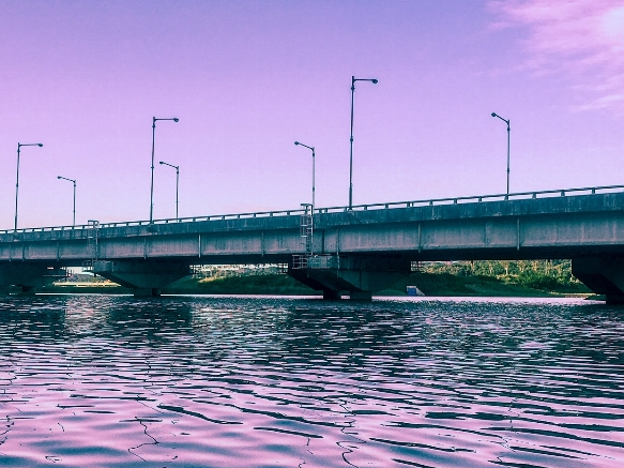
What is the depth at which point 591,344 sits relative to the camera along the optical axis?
78.0ft

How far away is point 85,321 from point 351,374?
2360 cm

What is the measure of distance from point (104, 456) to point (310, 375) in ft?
25.5

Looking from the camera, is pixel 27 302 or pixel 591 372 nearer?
pixel 591 372

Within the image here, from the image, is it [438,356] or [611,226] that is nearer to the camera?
[438,356]

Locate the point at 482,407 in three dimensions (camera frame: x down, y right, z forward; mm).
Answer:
(2599, 2549, 11172)

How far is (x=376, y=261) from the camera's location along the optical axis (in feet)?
238

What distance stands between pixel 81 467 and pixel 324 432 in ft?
9.82

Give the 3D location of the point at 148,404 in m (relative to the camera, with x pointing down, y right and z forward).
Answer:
(2.59, -2.47, 11.63)

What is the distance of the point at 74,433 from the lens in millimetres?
9296

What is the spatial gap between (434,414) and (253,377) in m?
5.41

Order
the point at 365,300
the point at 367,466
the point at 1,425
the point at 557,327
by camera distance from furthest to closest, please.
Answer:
the point at 365,300, the point at 557,327, the point at 1,425, the point at 367,466

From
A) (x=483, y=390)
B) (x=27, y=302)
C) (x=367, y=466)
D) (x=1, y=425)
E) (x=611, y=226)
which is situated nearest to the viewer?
(x=367, y=466)

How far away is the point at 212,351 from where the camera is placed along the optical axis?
20950 mm

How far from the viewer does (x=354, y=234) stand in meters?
67.3

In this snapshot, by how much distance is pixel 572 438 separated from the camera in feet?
28.6

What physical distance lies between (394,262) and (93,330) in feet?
156

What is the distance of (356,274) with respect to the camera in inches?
2783

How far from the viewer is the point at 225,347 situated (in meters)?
22.4

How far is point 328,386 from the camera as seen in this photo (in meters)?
13.8

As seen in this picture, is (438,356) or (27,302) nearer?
(438,356)

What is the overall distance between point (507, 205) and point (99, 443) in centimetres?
5182

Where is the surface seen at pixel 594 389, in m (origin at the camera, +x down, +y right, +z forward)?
(2.76, 5.03, 13.16)
